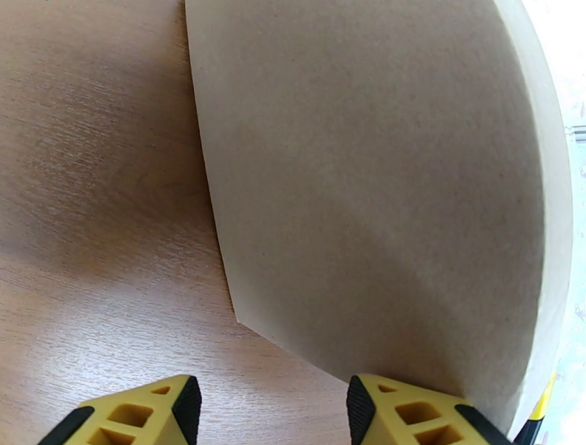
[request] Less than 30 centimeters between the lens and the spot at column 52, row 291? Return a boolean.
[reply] True
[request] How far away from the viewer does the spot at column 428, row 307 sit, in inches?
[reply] 3 inches.
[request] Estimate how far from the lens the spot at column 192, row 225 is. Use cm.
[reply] 17 centimeters.
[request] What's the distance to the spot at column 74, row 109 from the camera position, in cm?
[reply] 13 centimeters.
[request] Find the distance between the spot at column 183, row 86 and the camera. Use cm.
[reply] 17 centimeters.
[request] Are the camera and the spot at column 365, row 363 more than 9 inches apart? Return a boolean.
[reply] False
